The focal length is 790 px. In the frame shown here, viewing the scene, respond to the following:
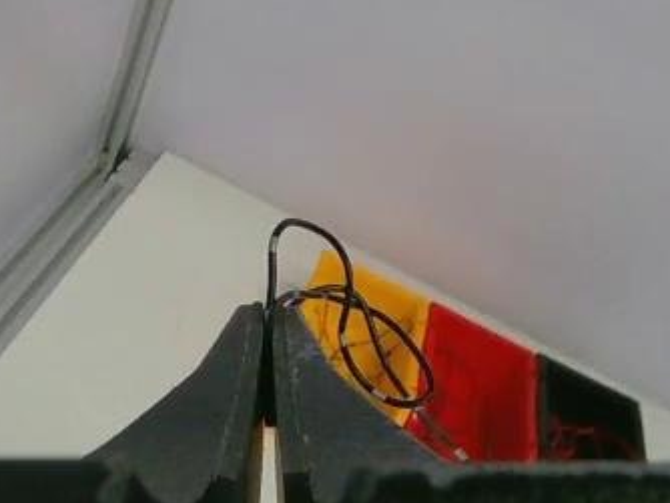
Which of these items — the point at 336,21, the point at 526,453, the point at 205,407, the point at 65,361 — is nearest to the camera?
the point at 205,407

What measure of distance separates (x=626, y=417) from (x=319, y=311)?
12.87 inches

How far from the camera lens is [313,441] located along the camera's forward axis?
0.083 metres

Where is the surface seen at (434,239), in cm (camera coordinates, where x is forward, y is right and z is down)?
(90.7, 11.1, -1.4)

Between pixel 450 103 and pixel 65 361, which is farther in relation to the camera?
pixel 450 103

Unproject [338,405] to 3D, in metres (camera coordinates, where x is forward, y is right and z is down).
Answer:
(0.095, 0.000, 0.018)

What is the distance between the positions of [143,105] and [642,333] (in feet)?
2.054

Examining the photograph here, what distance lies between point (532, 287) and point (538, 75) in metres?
0.260

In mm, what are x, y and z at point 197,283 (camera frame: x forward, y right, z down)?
(788, -139, 32)

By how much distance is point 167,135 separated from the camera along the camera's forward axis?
90.3 cm

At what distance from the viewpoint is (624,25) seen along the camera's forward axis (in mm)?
724

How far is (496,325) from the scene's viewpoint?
3.104ft

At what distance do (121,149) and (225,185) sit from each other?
132 mm

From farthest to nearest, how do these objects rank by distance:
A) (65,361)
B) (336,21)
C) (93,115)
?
(93,115), (336,21), (65,361)

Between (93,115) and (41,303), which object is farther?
(93,115)

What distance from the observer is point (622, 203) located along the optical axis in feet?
2.723

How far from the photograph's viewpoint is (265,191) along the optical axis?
920mm

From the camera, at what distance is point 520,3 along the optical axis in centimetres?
73.0

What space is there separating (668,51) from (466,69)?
181mm

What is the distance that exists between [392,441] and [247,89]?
31.15 inches

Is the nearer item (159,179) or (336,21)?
(336,21)

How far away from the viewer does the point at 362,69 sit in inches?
31.58

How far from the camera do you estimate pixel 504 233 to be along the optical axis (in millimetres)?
882
